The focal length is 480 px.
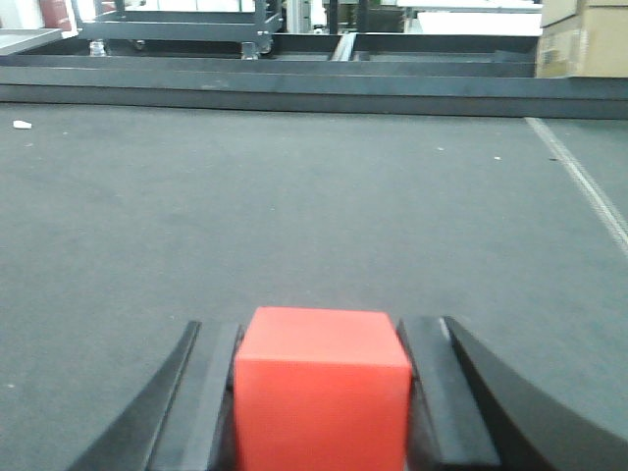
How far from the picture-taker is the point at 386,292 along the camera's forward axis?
51.0 centimetres

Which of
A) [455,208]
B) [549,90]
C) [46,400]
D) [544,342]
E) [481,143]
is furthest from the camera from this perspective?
[549,90]

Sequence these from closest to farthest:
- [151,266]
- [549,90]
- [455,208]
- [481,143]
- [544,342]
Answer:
1. [544,342]
2. [151,266]
3. [455,208]
4. [481,143]
5. [549,90]

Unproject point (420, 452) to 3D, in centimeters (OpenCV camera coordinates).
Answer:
(1.8, 4.0, 8.4)

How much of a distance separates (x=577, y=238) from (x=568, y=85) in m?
0.44

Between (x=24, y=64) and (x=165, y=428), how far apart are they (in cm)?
139.1

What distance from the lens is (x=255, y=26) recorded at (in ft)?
5.16

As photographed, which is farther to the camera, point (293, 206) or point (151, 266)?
point (293, 206)

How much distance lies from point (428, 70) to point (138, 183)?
735 millimetres

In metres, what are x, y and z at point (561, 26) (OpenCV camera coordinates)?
(0.473, -0.366, 0.938)

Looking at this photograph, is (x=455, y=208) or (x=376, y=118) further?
(x=376, y=118)

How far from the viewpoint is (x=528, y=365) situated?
0.42 metres

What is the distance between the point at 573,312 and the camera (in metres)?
0.48

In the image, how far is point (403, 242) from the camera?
58.8 centimetres

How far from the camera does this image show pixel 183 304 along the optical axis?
1.630ft

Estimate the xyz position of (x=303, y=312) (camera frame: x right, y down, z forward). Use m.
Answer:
(-0.003, 0.023, 0.115)

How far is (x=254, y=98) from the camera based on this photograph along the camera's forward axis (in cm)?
99.7

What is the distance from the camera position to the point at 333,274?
0.54 metres

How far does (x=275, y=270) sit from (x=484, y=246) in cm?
24.9

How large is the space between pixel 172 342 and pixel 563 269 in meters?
0.42

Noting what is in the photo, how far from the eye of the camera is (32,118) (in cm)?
98.0

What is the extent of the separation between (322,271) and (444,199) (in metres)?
0.24
